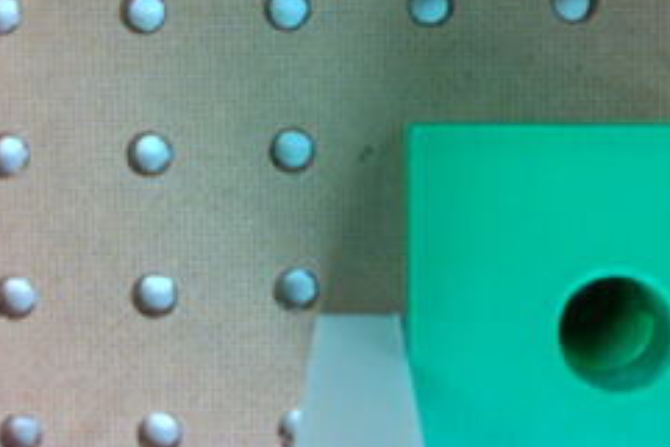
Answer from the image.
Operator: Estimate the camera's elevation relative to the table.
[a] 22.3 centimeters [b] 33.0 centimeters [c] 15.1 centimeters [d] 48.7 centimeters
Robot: c
